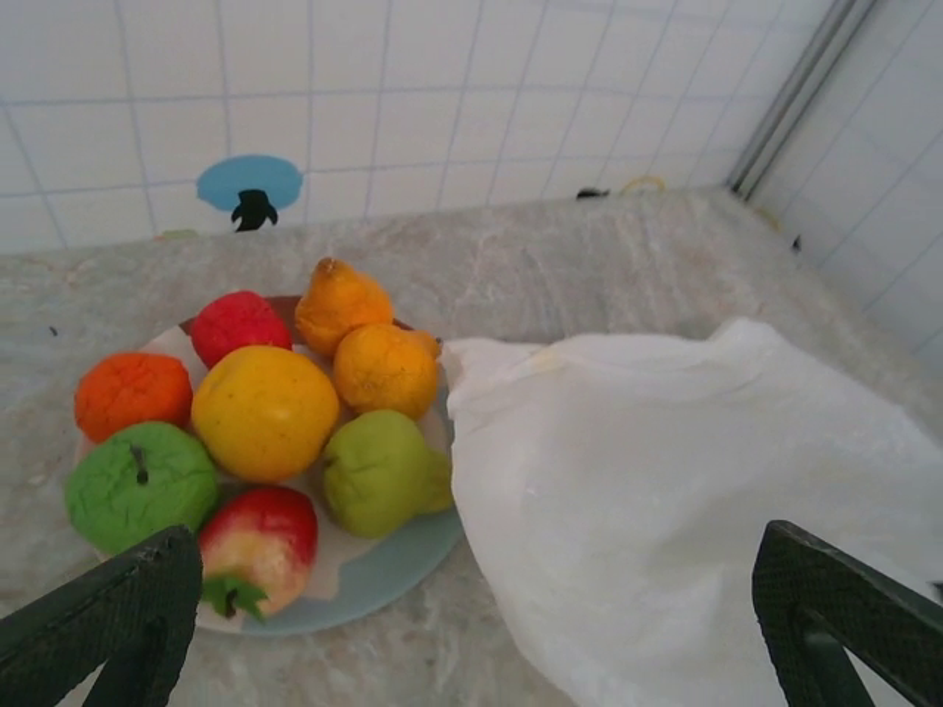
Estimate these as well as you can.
Would tapping the fruits from the right move it closer to the middle of the image?
Answer: no
If the image were mistakenly rotated a full 360 degrees, which side of centre would the fruits land on, left or right?
Answer: left
